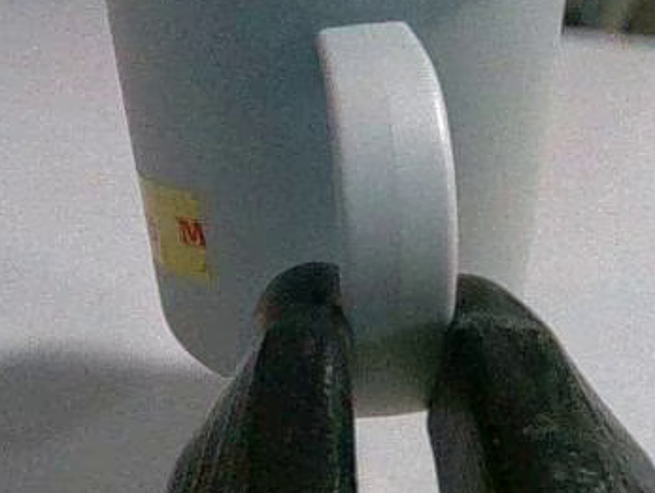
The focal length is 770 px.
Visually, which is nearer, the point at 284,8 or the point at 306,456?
the point at 306,456

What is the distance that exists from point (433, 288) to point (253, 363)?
2.0 centimetres

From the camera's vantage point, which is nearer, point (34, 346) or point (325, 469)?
point (325, 469)

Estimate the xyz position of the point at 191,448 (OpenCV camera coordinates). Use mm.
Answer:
(-13, 19, 71)

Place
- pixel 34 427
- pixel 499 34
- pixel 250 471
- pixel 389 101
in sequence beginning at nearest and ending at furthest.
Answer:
1. pixel 250 471
2. pixel 389 101
3. pixel 499 34
4. pixel 34 427

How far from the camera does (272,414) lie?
0.066m

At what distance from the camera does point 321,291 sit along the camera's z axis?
0.305 ft

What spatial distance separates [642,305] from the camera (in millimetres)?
255

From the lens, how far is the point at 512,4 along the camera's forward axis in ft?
0.353

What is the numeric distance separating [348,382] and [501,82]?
0.059 meters

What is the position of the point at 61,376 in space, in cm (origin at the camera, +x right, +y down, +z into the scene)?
(-7.0, 3.5, 20.2)

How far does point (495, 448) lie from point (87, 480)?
133 millimetres

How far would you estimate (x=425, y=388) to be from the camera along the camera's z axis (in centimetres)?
8.8

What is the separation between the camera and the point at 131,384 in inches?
7.89

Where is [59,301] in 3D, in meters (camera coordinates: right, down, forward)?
(-0.080, 0.017, 0.230)

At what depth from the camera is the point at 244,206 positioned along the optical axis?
0.119 metres

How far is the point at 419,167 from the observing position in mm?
79

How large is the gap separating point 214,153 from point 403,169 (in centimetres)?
4.5

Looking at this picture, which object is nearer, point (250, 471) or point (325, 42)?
point (250, 471)

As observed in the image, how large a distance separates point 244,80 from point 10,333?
0.470 feet

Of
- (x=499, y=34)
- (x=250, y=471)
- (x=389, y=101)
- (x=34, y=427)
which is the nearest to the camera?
(x=250, y=471)

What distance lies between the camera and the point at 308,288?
0.315 feet

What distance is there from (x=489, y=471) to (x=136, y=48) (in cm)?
8.7
